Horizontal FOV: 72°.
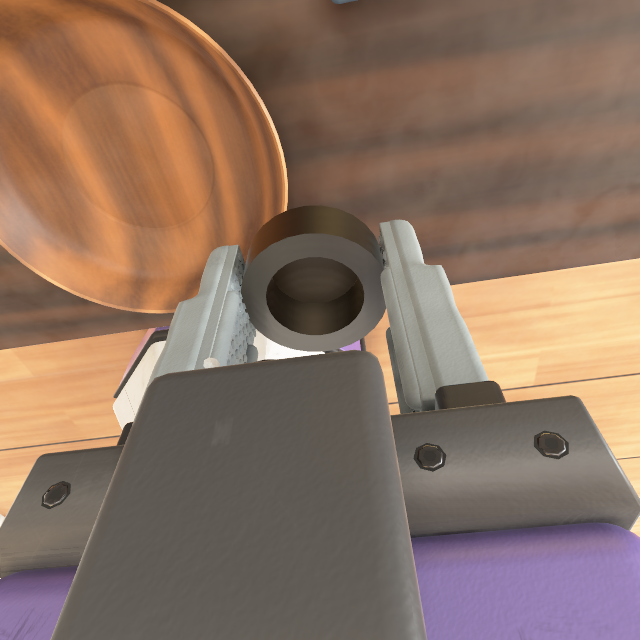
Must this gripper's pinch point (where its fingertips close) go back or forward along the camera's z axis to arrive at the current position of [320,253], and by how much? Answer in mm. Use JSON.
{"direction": "back", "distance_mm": 24}

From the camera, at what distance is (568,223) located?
0.368 meters

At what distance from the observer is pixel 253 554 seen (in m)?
0.039

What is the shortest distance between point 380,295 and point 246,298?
4.3cm

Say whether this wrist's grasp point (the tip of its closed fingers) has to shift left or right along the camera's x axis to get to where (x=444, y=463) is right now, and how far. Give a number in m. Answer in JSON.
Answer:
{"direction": "right", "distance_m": 0.020}

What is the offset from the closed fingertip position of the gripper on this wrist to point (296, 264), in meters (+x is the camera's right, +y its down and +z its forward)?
(-0.006, -0.001, -0.001)

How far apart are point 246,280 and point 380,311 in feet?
0.148

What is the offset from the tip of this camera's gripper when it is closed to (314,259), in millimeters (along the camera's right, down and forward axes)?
(0, -3, -2)

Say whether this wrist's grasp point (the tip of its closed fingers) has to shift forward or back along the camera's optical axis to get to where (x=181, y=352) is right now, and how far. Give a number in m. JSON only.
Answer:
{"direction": "back", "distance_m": 0.047}

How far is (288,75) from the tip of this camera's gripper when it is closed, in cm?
20.0

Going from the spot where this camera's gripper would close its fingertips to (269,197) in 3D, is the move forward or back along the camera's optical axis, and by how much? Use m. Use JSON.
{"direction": "forward", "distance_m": 0.162}

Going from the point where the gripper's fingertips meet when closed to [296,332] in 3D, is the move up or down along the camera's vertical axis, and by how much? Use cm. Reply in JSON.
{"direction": "down", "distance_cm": 2.3}

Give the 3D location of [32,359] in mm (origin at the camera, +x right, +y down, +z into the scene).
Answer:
(-668, 92, 1029)

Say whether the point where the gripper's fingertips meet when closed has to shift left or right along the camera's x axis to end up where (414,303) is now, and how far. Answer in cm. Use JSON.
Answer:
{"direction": "right", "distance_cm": 2.5}

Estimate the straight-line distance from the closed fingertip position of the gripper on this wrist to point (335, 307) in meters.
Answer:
0.017

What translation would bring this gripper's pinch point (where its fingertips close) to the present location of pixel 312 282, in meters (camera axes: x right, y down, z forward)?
(-0.001, 0.005, 0.004)

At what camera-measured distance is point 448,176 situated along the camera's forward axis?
34.1cm

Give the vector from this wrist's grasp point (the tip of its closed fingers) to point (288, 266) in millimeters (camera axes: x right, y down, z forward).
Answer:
(-9, 0, 0)

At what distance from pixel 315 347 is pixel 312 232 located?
0.150ft

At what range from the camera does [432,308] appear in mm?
108
